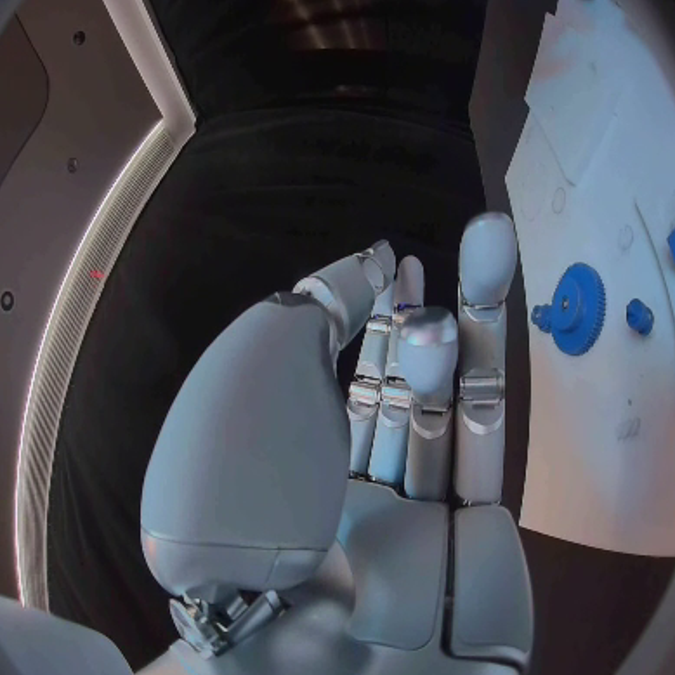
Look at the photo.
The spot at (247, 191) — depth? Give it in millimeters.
Depth: 806mm.
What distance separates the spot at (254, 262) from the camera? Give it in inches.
Estimated at 27.5in.
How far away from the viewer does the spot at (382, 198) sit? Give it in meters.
0.726m.
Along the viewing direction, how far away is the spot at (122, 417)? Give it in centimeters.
The depth is 59.3cm.
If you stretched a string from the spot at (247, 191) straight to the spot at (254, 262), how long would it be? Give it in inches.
It's about 11.7in.
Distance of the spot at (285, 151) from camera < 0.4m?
no
